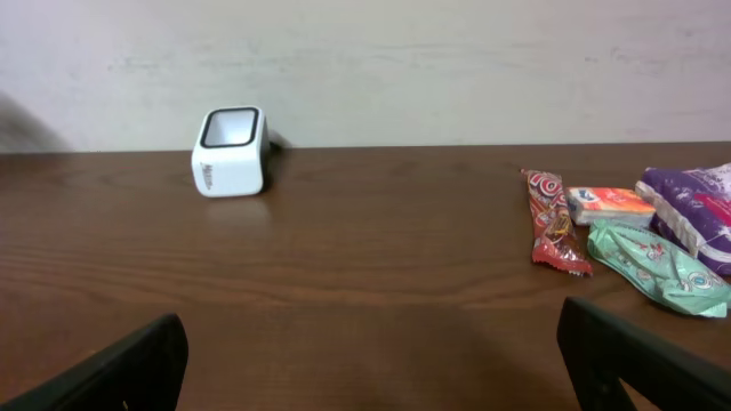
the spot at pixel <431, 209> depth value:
45 centimeters.
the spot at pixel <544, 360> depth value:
27 centimeters.
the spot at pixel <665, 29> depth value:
50 centimeters.
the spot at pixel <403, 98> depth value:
57 centimeters.
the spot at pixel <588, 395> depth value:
8 centimeters.
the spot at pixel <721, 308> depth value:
27 centimeters.
